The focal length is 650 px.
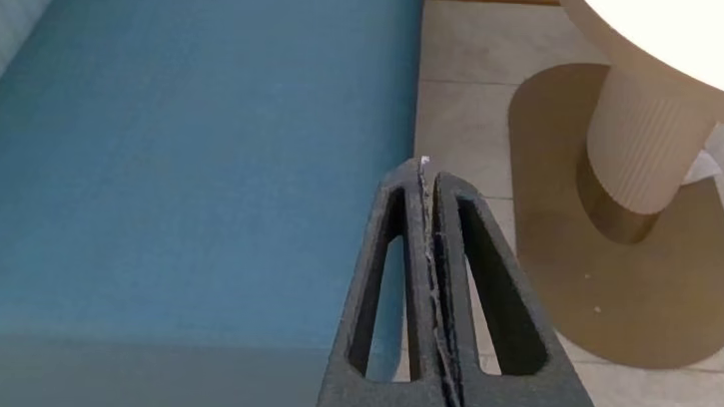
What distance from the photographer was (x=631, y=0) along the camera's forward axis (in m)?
0.39

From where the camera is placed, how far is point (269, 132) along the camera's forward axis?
639 mm

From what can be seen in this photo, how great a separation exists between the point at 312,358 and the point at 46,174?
32.3 cm

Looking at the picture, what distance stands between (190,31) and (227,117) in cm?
15.7

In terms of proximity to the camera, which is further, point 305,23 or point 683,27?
point 305,23

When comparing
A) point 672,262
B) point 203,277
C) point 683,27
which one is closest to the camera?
point 683,27

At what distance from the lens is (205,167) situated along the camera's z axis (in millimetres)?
613

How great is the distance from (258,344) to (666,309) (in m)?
0.73

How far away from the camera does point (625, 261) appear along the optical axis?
1039mm

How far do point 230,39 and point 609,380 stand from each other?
2.320ft

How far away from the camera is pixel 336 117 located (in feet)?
2.12

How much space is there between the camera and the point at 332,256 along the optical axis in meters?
0.54

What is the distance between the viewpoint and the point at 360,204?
57.5 centimetres

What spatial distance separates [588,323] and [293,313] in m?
0.62

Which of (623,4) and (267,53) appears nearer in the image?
(623,4)

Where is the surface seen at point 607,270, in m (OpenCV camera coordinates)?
(0.392, 0.108, 1.031)

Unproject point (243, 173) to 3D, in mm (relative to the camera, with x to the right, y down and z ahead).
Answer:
(-110, -28, 607)

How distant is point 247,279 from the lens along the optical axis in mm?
536

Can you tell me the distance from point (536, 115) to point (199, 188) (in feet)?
2.69

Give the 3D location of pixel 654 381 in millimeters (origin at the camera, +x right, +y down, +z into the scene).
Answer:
(425, 259, 933)

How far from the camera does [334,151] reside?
61.6cm

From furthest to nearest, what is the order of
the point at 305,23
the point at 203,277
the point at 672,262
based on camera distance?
the point at 672,262 → the point at 305,23 → the point at 203,277
